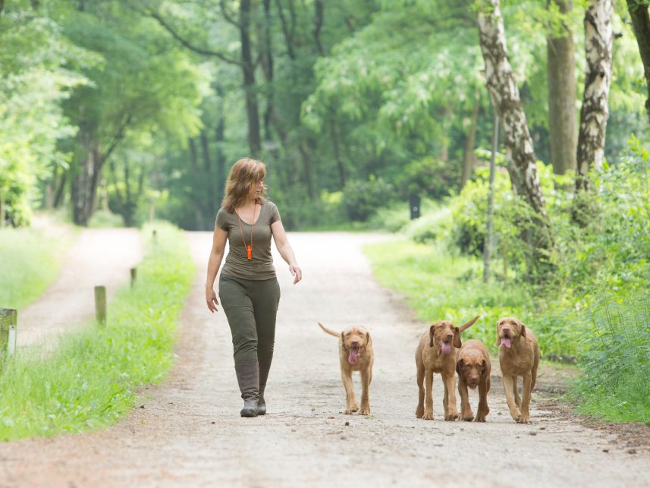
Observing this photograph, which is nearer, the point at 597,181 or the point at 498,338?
the point at 498,338

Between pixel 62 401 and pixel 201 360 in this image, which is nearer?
pixel 62 401

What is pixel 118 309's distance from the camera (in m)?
34.4

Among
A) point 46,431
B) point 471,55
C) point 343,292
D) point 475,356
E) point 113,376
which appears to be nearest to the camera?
point 46,431

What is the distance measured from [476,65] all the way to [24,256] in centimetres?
1296

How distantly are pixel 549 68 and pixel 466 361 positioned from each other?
67.3 ft

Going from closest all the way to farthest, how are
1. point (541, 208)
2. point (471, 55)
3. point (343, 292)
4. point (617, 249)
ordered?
point (617, 249) → point (541, 208) → point (343, 292) → point (471, 55)

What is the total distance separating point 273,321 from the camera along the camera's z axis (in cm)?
1784

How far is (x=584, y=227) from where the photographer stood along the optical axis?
105ft

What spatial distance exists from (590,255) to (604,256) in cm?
20

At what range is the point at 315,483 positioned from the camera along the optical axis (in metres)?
11.1

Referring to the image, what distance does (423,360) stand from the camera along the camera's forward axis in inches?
711

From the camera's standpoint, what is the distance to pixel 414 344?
3087 centimetres

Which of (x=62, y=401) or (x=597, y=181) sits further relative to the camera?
(x=597, y=181)

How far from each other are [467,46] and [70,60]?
11.1m

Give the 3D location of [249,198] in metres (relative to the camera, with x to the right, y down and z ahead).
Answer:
(-0.63, -0.38, 17.37)

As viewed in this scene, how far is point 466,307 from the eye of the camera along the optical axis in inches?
1374

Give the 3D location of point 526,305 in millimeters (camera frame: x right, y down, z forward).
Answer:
(3170, 965, 32374)

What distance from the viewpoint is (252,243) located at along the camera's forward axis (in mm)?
17370

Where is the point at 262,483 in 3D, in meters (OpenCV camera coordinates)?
(-0.34, 1.29, 11.11)

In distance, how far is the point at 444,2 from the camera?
214 ft

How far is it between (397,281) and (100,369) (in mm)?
24748

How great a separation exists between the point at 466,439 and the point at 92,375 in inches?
219
